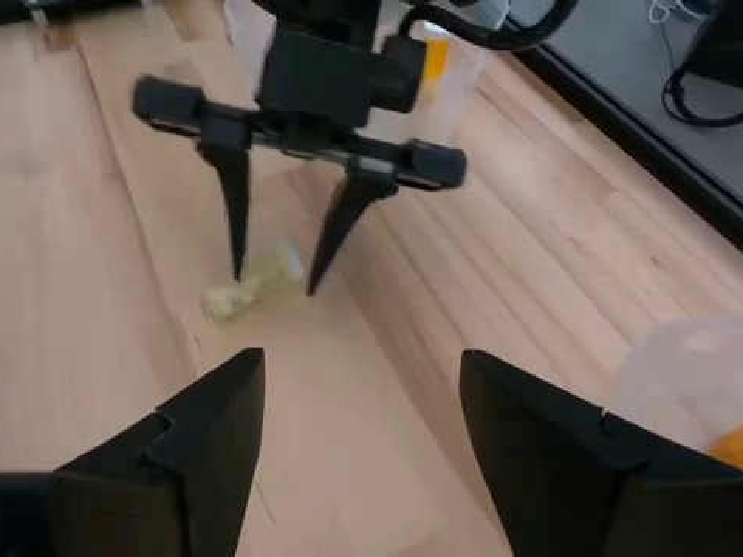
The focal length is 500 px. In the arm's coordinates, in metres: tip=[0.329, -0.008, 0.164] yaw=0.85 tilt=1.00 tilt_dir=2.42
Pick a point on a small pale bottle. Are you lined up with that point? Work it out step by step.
Small pale bottle: at (246, 288)
Where the gripper would land, going straight down: (345, 530)
Offset right in the image ≈ -0.062 m
Offset up in the image ≈ 0.144 m
Image right, in the arm's axes = (cos(yaw), sin(yaw)) = (cos(0.85), sin(0.85)) = (0.660, 0.751)
Image up, in the arm's axes = (-sin(yaw), cos(yaw)) = (-0.751, 0.660)
Move = offset right · image right + offset up · image up = -0.062 · (0.660, 0.751) + 0.144 · (-0.751, 0.660) = (-0.149, 0.048) m
Goal = tip + move = (0.329, -0.008) + (-0.149, 0.048) = (0.180, 0.040) m
Length of the move = √((-0.149)² + 0.048²) = 0.157 m
Lined up (within 0.02 m)? 0.157 ≥ 0.02, so no
